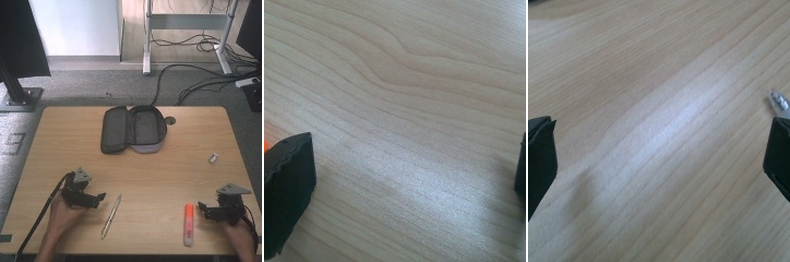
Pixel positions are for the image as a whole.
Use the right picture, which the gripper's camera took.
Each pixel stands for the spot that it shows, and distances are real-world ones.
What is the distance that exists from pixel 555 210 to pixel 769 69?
0.154m

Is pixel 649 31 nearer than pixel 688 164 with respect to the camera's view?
No

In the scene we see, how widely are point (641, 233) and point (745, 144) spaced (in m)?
0.073

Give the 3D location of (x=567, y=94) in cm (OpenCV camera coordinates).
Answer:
(-5.6, -2.2, 14.0)

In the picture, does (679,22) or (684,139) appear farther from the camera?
(679,22)

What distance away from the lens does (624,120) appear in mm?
136

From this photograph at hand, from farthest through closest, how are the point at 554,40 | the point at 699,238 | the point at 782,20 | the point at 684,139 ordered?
the point at 782,20
the point at 554,40
the point at 684,139
the point at 699,238

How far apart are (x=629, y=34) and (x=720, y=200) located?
123 millimetres

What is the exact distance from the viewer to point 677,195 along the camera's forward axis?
0.121m

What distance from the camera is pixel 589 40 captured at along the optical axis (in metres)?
0.159

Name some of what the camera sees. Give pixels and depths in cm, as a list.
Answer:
- pen (787,107): 13.6 cm

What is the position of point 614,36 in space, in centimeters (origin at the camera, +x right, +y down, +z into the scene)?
(-3.1, -6.6, 16.2)

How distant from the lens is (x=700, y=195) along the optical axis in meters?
0.122

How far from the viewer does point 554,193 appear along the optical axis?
116mm

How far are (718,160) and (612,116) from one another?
0.064 m

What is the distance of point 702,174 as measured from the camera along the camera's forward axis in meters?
0.126

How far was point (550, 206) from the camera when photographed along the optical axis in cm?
11.3

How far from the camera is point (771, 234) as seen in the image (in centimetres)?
11.6
